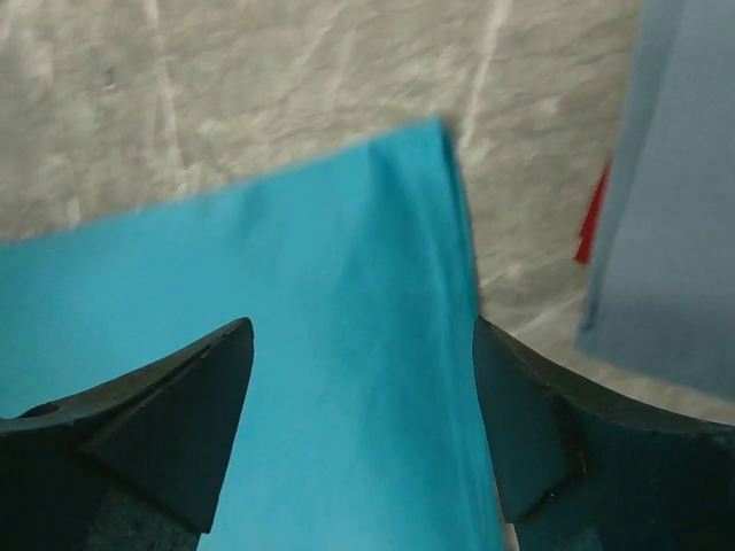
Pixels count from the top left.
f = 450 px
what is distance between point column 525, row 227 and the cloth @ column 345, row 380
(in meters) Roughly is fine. 0.13
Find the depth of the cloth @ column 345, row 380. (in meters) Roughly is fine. 0.26
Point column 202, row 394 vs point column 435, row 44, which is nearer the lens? point column 202, row 394
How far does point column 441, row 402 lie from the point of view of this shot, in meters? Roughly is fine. 0.24
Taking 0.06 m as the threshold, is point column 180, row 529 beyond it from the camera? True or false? True
